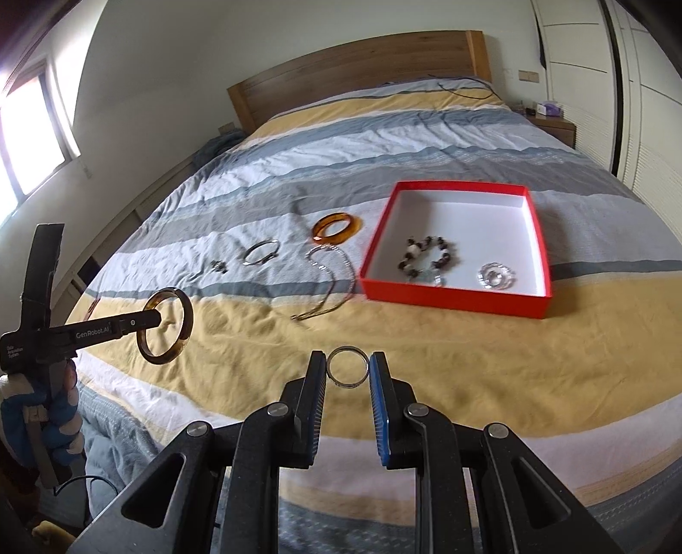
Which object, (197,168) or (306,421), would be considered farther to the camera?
(197,168)

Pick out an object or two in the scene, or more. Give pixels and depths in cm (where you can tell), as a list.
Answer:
- silver ring (348, 367)
- bed (256, 355): 27.6 cm

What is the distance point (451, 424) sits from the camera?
6.5cm

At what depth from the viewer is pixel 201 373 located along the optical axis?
0.912 feet

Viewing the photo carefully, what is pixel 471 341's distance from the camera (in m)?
0.222

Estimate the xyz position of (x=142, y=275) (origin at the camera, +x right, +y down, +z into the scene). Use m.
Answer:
(-0.513, -0.011, 0.546)

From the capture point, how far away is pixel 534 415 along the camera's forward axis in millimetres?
152

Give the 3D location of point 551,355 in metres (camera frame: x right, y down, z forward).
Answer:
(0.194, 0.069, 0.180)

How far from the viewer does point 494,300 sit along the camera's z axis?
22.2 cm

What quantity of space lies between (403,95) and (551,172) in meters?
1.094

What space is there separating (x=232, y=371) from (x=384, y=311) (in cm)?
18.2

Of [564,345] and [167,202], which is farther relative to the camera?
[167,202]

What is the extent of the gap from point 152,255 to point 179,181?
4.776ft

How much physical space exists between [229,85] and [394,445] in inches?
90.19

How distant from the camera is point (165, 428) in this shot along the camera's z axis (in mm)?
225

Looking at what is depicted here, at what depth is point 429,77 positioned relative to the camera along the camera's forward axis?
1255 millimetres

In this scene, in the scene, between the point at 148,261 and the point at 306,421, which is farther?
the point at 148,261

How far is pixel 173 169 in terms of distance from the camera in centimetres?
161.6
